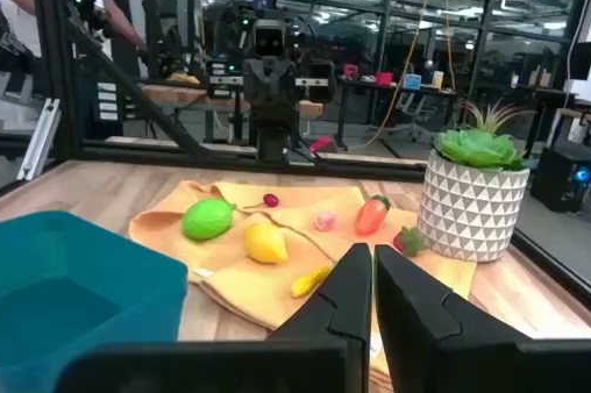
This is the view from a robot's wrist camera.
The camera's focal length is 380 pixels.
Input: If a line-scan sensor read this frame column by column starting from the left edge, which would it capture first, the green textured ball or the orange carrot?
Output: the green textured ball
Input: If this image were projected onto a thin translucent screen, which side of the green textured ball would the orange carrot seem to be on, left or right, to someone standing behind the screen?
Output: left
